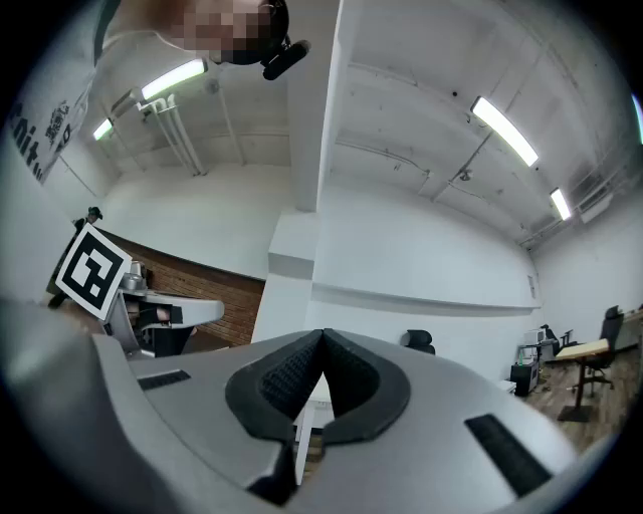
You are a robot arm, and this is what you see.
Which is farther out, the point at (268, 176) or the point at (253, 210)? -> The point at (268, 176)
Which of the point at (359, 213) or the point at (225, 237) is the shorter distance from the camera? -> The point at (225, 237)
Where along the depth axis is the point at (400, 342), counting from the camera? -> Around 1.37 meters
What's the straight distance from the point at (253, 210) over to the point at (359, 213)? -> Around 1.27 meters
